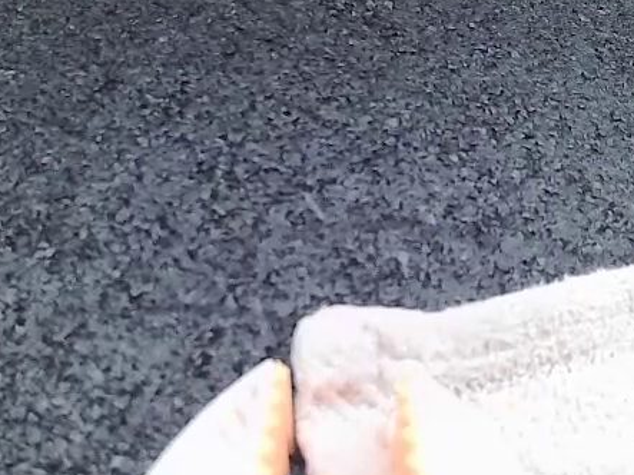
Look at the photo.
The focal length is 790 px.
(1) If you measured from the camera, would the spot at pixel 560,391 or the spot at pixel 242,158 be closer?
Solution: the spot at pixel 560,391
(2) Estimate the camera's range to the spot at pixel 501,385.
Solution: about 113 mm
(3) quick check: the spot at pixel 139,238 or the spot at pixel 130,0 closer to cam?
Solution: the spot at pixel 139,238
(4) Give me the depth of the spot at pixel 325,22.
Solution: about 154 mm
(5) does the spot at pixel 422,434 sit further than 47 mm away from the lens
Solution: yep
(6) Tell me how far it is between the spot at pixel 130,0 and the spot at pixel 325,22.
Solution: about 40 mm
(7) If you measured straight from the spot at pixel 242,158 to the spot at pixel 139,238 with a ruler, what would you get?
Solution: about 23 mm
